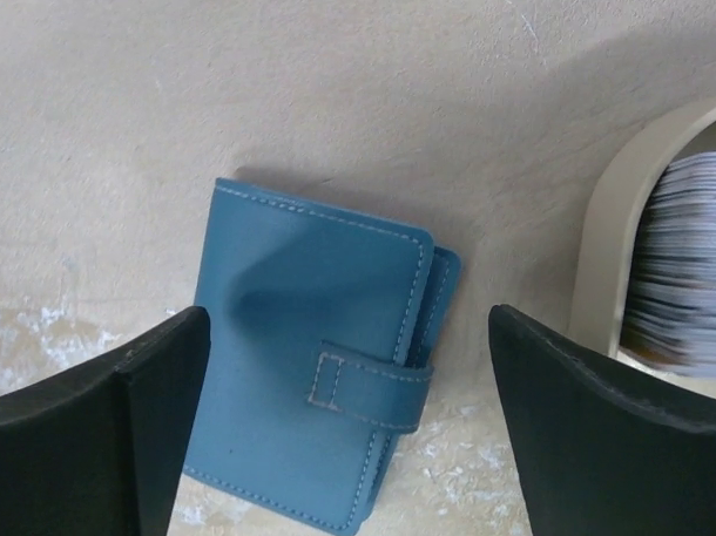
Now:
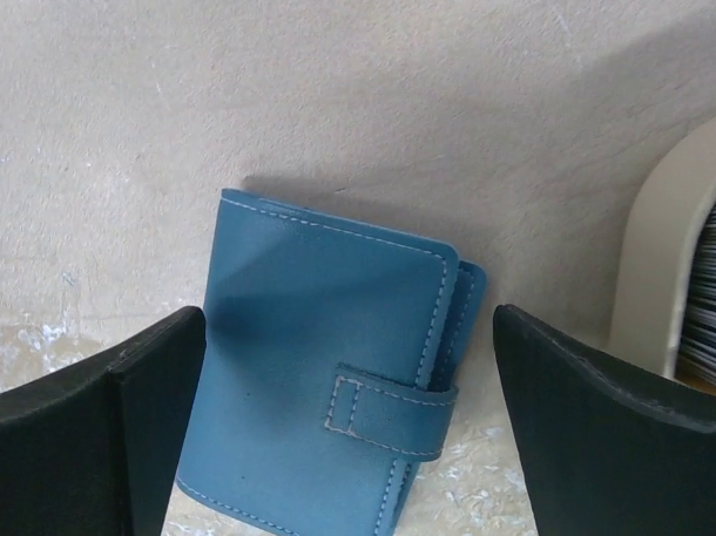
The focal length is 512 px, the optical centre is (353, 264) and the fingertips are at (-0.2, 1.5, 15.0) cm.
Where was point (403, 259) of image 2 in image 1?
[383, 244]
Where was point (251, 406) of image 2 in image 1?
[240, 382]
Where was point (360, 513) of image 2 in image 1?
[342, 484]
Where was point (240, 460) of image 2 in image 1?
[228, 434]
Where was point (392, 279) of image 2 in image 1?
[373, 262]
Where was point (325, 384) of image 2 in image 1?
[309, 360]
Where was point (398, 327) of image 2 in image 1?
[378, 307]
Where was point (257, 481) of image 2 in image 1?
[244, 454]
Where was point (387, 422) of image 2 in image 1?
[367, 397]
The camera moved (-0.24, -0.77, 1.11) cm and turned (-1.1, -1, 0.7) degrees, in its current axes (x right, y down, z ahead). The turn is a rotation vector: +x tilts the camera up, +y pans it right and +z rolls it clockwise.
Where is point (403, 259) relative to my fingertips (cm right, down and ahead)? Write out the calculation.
In image 1: (383, 244)
Lens distortion: small
With the camera's turn undone = (383, 244) rotated by (1.1, 1, -0.7) degrees = (392, 234)
Disparity in y = 234 - 259 = -25 px
Pixels from centre = 234 - 264 = -30 px
Depth = (focal length · move down - pixels from centre · move ahead) / disparity = (512 · (-0.77) - (-30) · 1.11) / (-25) = (-394.24 - (-33.3)) / (-25) = -360.94 / (-25) = 14.4 cm
Right of the camera = (x - centre x) · depth / focal length = (403 - 353) · 14.4 / 512 = 1.4 cm
Down from the camera = (y - centre y) · depth / focal length = (259 - 264) · 14.4 / 512 = -0.1 cm
From the fingertips = (right, down, depth) - fingertips = (1.4, -0.1, 14.4) - (-0.2, 1.5, 15.0) = (1.6, -1.6, -0.6) cm
Between the fingers? maybe
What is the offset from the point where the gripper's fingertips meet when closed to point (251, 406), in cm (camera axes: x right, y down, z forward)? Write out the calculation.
In image 1: (240, 382)
Lens distortion: small
With the camera's turn undone = (240, 382) rotated by (1.1, 1, -0.7) degrees = (251, 373)
Disparity in y = 373 - 406 = -33 px
Pixels from centre = 373 - 264 = 109 px
Depth = (focal length · move down - pixels from centre · move ahead) / disparity = (512 · (-0.77) - 109 · 1.11) / (-33) = (-394.24 - 120.99) / (-33) = -515.23 / (-33) = 15.6 cm
Right of the camera = (x - centre x) · depth / focal length = (251 - 353) · 15.6 / 512 = -3.1 cm
Down from the camera = (y - centre y) · depth / focal length = (406 - 264) · 15.6 / 512 = 4.3 cm
From the fingertips = (right, down, depth) - fingertips = (-3.1, 4.3, 15.6) - (-0.2, 1.5, 15.0) = (-2.9, 2.8, 0.6) cm
Between the fingers? no
